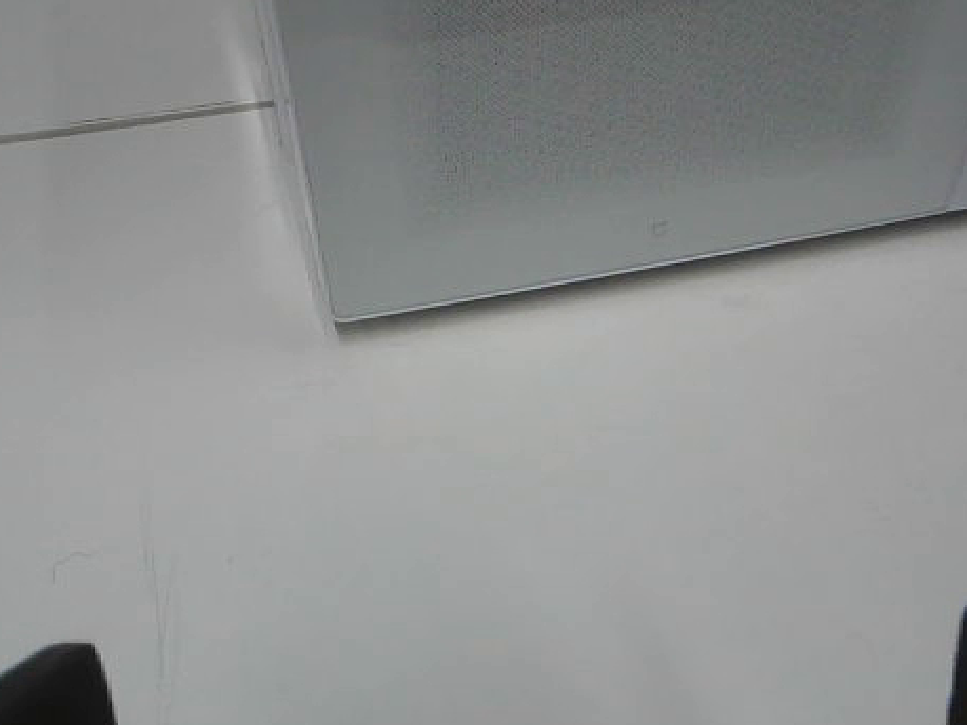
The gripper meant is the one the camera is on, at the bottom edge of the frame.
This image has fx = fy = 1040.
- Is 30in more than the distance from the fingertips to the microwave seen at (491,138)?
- yes
